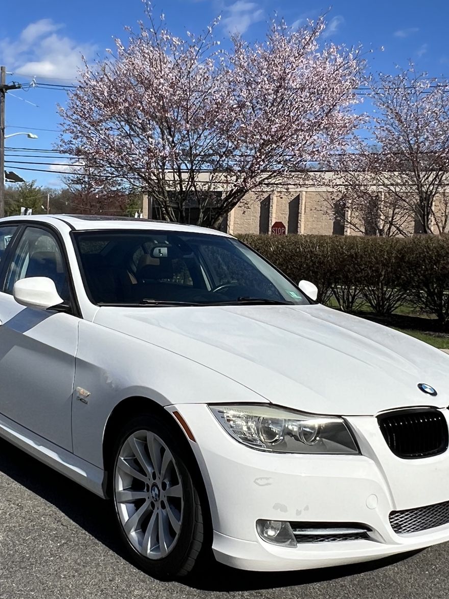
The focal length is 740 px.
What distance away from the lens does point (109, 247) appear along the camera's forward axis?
4.35 meters

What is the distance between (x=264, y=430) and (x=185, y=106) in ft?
54.0

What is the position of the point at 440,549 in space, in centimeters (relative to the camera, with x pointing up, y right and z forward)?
(-123, 107, 378)

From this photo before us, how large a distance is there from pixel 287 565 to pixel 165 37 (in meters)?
18.3

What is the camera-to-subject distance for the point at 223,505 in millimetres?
2908

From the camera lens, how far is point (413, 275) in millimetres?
12978

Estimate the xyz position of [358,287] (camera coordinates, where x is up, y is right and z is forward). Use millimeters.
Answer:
(239, 2486, 13868)

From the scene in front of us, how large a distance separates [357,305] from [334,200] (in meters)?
17.1

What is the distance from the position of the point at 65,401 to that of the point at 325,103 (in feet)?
55.2

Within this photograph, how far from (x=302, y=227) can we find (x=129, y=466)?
47.7 meters

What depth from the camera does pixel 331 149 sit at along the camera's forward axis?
1995 centimetres

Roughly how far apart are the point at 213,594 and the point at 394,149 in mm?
21522

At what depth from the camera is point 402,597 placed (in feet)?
10.6

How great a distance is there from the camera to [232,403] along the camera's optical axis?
2942 millimetres

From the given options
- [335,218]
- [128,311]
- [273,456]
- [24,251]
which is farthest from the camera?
[335,218]

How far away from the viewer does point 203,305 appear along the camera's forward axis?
4.11 metres

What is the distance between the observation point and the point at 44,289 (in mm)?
3886

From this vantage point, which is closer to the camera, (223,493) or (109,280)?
(223,493)

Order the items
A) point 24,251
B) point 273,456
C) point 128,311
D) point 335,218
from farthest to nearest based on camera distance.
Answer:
point 335,218, point 24,251, point 128,311, point 273,456

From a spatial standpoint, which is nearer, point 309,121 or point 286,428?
point 286,428

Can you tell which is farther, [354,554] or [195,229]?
[195,229]

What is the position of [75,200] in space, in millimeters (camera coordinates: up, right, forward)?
(5390, -8057, 39687)

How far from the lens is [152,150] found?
18598 millimetres
